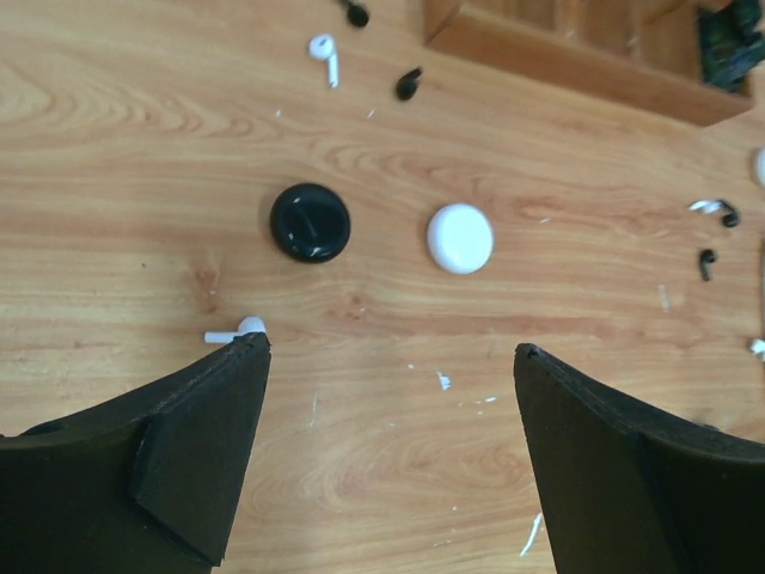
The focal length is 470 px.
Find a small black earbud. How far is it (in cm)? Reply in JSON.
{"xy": [408, 86], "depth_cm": 32.5}
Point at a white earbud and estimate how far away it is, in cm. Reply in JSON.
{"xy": [323, 50], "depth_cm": 30.3}
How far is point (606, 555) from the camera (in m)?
0.08
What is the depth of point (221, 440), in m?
0.11
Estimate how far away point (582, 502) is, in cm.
9.3
